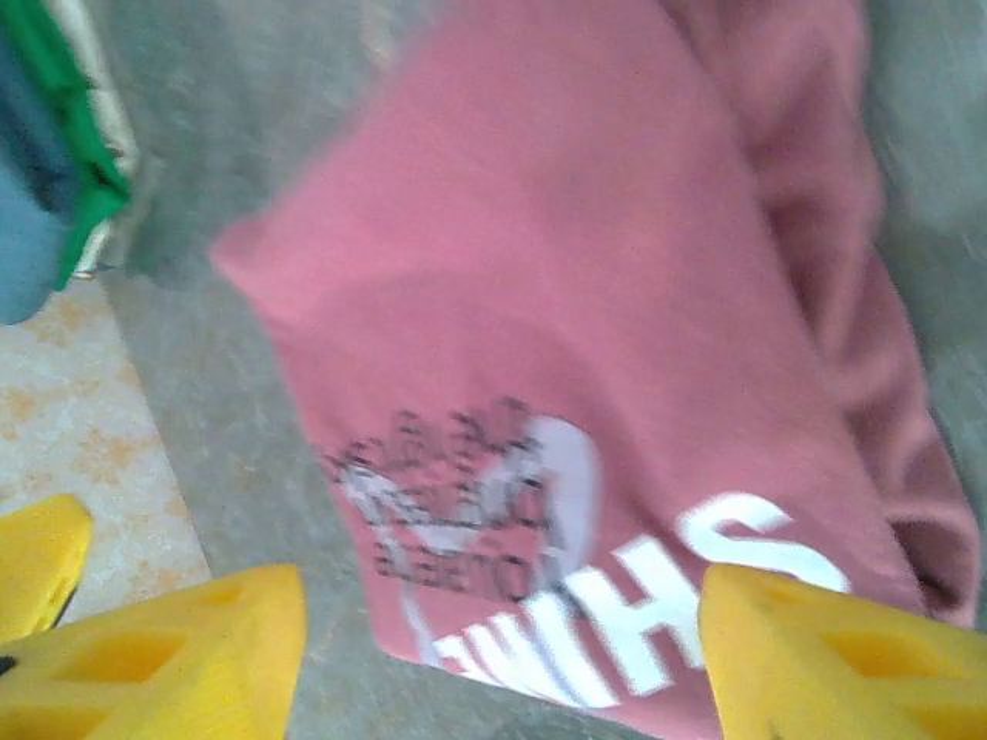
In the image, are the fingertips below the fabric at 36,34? yes
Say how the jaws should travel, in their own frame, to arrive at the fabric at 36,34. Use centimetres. left 26.9, up 9.3, forward 32.7
